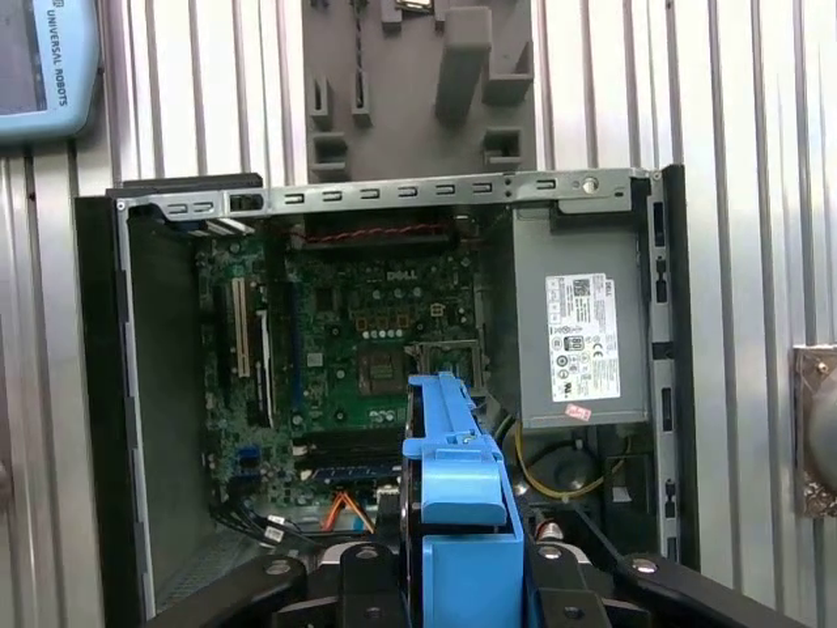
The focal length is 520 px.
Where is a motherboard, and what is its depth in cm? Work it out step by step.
Location: (315, 336)
Opposite edges: (204, 372), (482, 359)
Apparent span = √((482 - 204)² + (372 - 359)²) = 278 px
Actual span ≈ 24.4 cm
Depth = focal length · actual span / apparent span = 520 · 24.4 / 278 = 45.6 cm
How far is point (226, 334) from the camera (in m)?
0.453
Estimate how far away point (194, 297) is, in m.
0.453
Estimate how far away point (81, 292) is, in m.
0.300
